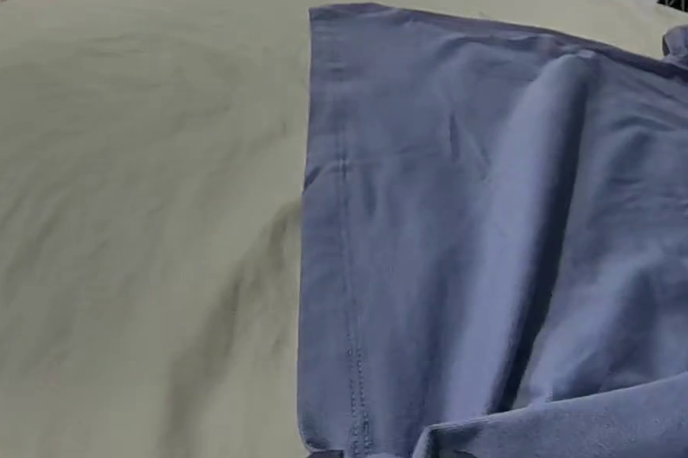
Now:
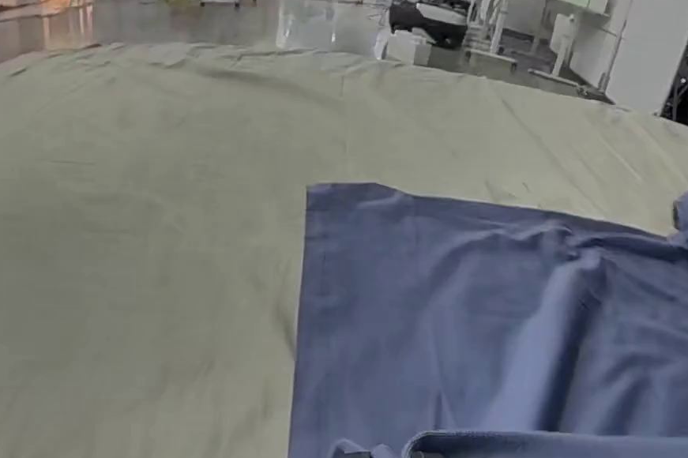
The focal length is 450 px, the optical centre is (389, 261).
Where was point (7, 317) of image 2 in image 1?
[25, 118]
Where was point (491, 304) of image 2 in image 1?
[494, 70]
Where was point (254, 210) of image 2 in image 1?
[262, 26]
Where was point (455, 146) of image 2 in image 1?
out of view
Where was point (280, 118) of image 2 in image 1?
out of view
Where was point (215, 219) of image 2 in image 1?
[225, 35]
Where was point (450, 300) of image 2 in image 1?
[455, 66]
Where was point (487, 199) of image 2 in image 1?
[481, 22]
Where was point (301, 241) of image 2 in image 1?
[309, 39]
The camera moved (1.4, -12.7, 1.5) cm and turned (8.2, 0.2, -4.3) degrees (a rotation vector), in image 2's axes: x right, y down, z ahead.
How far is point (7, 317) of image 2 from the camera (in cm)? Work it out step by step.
In image 1: (25, 118)
Lens distortion: too large to triangulate
Depth by eye ≈ 24.6 cm
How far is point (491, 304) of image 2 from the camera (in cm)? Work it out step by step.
In image 1: (494, 70)
Lens distortion: too large to triangulate
Depth by eye ≈ 33.0 cm
